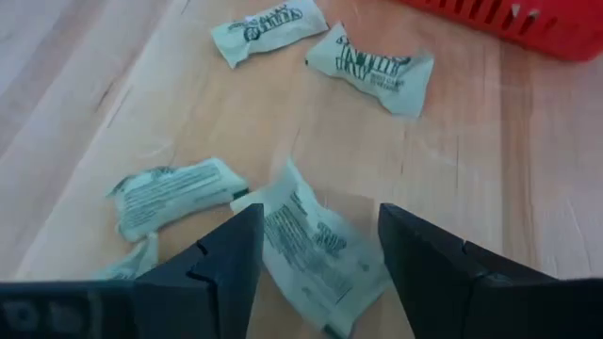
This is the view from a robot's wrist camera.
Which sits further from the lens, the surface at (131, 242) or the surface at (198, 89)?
The surface at (198, 89)
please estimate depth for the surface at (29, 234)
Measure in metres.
Around 0.13 metres
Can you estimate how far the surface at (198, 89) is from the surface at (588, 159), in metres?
Around 0.16 metres
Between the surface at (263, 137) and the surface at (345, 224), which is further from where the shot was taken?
The surface at (263, 137)
